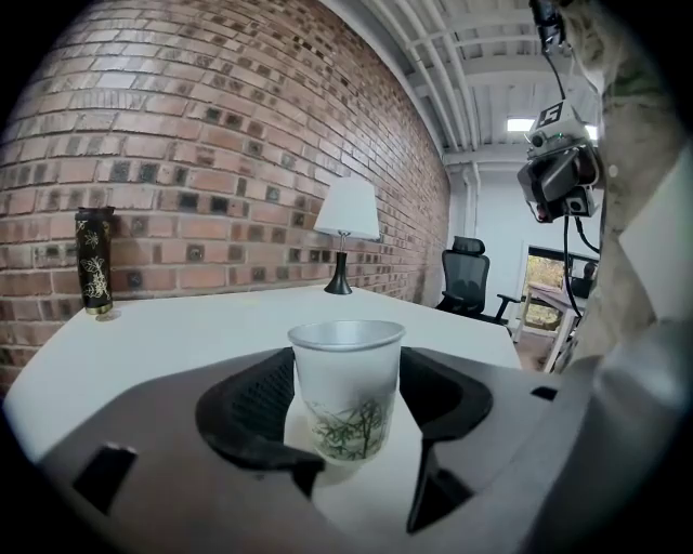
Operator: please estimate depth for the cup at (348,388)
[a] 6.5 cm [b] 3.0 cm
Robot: [a]
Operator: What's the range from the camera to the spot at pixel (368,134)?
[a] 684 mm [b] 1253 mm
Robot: [a]
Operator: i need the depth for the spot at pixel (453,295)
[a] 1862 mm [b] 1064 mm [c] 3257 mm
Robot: [b]
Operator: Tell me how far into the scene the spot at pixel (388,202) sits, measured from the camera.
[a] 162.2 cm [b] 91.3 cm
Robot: [b]
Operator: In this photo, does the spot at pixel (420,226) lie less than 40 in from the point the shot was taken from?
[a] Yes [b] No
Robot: [b]
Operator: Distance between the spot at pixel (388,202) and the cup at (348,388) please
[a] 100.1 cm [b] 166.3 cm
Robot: [a]
